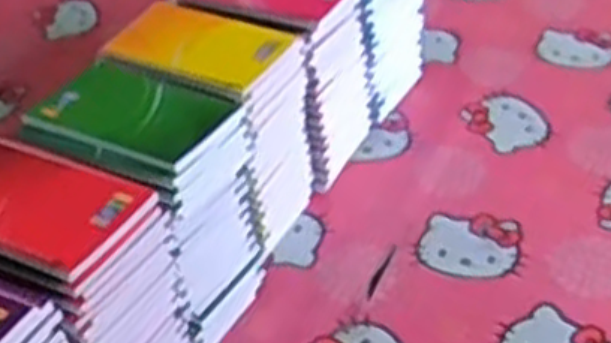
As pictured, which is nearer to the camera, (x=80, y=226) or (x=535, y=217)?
(x=80, y=226)

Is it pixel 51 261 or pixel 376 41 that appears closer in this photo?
pixel 51 261

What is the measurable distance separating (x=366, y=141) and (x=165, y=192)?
337 millimetres

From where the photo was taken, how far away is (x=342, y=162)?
2.965 ft

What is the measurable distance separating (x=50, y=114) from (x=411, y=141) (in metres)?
0.363

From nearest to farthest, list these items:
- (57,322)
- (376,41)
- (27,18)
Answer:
1. (57,322)
2. (376,41)
3. (27,18)

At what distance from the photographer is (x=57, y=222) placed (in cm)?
60.2

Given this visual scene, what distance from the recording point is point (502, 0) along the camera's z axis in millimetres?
1178

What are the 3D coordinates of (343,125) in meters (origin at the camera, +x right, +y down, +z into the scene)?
(0.034, -0.041, 0.901)

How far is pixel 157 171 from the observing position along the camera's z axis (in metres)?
0.651

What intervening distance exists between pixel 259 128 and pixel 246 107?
0.028 m

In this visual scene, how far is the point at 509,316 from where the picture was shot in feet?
2.538

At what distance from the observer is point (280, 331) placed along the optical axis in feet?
2.554

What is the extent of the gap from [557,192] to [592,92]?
0.542ft

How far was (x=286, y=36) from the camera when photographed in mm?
784

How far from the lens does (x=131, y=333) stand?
0.648 m

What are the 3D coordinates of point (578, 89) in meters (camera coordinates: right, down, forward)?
(0.271, -0.082, 1.012)

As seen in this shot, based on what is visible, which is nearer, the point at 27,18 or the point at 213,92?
the point at 213,92

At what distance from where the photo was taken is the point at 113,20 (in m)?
1.154

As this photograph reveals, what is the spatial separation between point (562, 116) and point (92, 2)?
56.9 centimetres

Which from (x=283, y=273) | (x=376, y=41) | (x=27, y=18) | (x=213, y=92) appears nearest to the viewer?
(x=213, y=92)

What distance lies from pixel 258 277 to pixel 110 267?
21.4 centimetres

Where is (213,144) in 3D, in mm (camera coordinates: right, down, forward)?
(-62, -18, 695)
